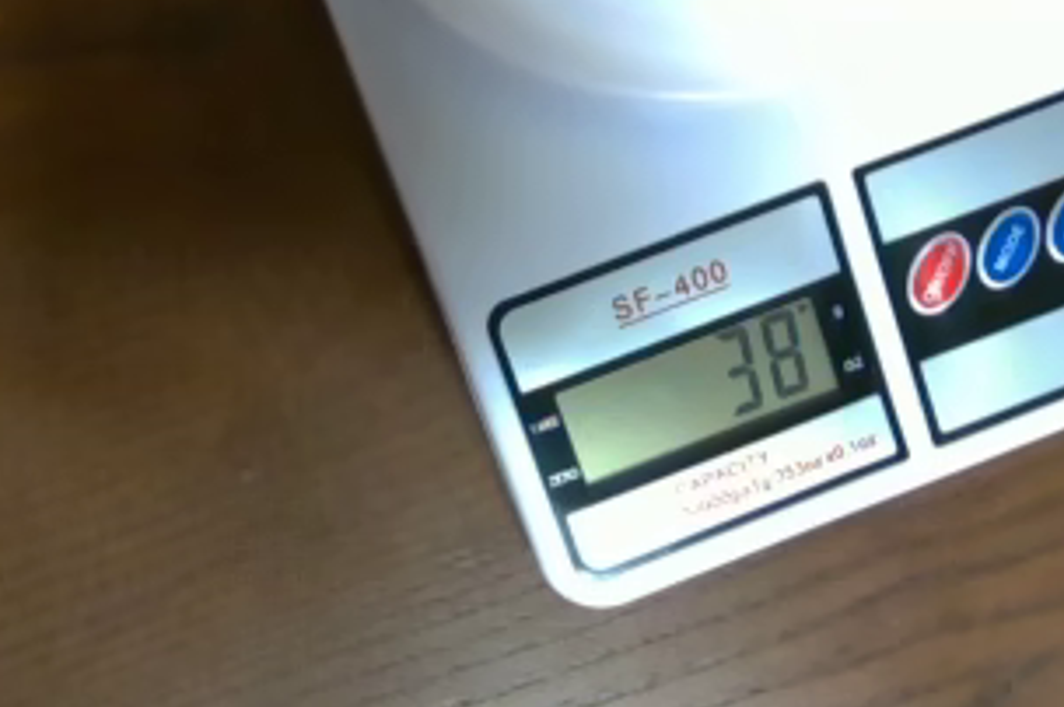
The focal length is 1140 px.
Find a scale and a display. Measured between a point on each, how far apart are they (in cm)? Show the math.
Scale: at (827, 218), depth ≈ 21.0 cm
Display: at (743, 372), depth ≈ 21.3 cm
Offset in the image plane ≈ 3.2 cm
Depth offset = 21.3 − 21.0 = 0.3 cm
Distance = √(offset in the image plane² + depth offset²) = √(3.2² + 0.3²) = 3.2 cm
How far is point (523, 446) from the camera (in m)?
0.210
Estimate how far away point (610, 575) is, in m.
0.215
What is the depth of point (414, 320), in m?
0.228
